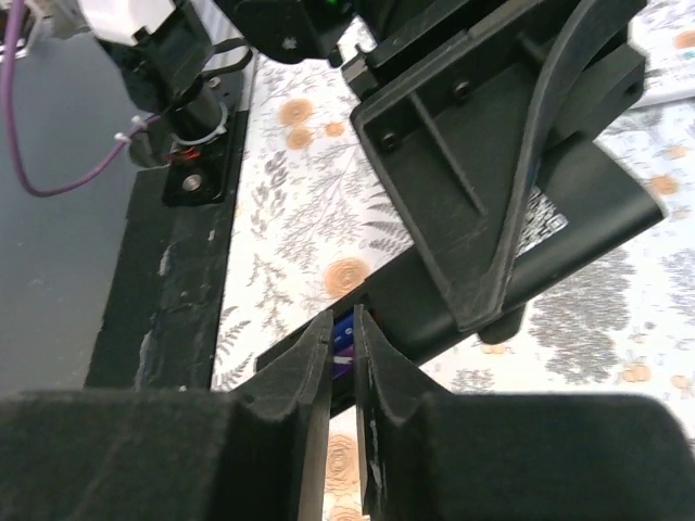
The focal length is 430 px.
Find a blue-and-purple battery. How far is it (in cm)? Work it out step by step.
Location: (343, 344)
Endpoints: (343, 317), (343, 373)
Size in pixels = 373 − 317 = 56 px
True size ≈ 2.0 cm
Depth = focal length × true size ÷ size in pixels = 430 × 2.0 ÷ 56 = 15.4 cm
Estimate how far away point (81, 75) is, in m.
0.589
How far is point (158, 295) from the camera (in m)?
0.402
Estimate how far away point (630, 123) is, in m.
0.383
